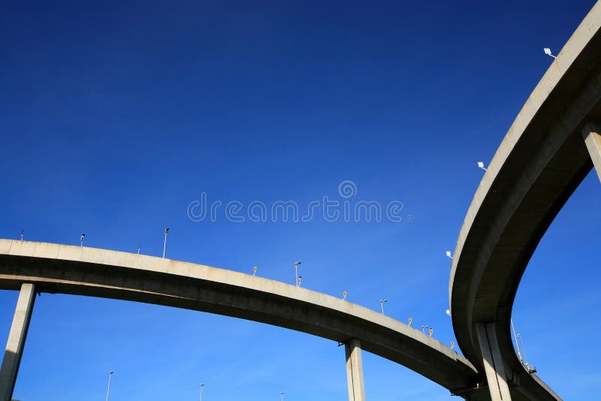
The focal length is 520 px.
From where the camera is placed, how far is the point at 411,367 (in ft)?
133

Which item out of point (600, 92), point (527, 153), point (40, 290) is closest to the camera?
point (600, 92)

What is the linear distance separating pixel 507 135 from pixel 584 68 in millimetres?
4536

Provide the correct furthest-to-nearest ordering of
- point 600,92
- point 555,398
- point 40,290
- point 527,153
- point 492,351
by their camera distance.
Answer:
point 555,398 > point 492,351 > point 40,290 > point 527,153 > point 600,92

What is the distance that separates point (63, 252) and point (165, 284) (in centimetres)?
560

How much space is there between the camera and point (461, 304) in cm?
3422

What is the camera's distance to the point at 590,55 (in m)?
16.6

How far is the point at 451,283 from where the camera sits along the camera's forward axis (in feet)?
105

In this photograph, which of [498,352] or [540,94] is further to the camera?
[498,352]

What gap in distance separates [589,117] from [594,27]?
3726 millimetres

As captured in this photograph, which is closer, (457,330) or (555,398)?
(457,330)

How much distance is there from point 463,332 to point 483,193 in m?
18.1

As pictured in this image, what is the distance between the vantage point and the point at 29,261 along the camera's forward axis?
26.6 metres

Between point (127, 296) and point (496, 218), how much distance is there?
1998cm

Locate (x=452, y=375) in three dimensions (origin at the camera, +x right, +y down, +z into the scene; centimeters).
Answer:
(1272, 1460, 4353)

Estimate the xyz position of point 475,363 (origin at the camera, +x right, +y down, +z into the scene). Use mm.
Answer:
(14896, 13935, 44406)

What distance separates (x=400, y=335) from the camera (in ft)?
120

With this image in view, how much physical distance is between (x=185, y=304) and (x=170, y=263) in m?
3.12

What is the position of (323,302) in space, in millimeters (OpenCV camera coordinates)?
(1452, 6451, 33000)

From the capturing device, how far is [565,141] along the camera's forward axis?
64.6ft

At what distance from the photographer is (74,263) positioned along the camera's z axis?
26859 millimetres

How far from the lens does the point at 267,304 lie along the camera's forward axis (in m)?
31.9
